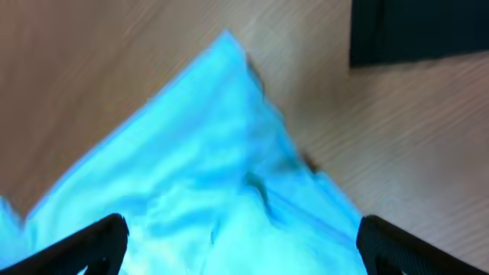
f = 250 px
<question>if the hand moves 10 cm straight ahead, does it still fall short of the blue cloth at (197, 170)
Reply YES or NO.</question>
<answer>YES</answer>
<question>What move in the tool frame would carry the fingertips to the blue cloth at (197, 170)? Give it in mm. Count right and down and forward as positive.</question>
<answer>-57, 96, 191</answer>
